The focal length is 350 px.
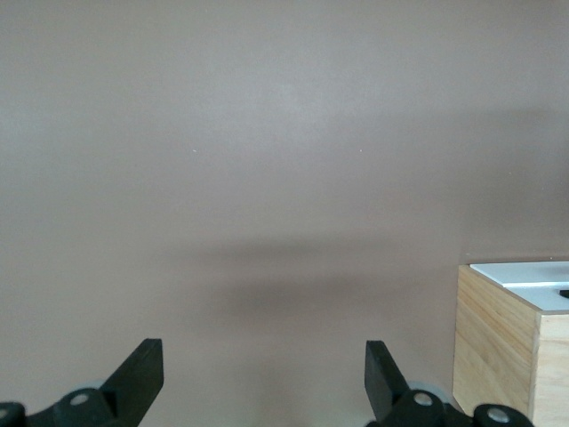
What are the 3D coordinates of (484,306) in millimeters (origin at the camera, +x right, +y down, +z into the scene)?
(298, 135, 515)

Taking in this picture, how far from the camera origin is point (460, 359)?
1.954ft

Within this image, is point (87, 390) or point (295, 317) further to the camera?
point (295, 317)

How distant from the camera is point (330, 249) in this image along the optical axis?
592 mm

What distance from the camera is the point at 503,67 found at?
1.772ft

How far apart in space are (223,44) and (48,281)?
19.51 inches

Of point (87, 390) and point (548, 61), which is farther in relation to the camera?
point (548, 61)

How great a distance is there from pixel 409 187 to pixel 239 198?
0.28 m

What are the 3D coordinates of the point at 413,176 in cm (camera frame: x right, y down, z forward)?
(20.9, -6.7, 56.8)

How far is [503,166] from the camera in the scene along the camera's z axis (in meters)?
0.57

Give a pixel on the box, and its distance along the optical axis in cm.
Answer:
[508, 351], 45.4 cm

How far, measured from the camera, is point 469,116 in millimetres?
552

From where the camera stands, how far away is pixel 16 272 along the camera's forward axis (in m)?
0.59

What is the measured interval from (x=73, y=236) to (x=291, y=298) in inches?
15.17

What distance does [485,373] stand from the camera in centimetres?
50.9

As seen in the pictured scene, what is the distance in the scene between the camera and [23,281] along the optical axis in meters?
0.59

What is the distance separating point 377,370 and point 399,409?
1.07 inches
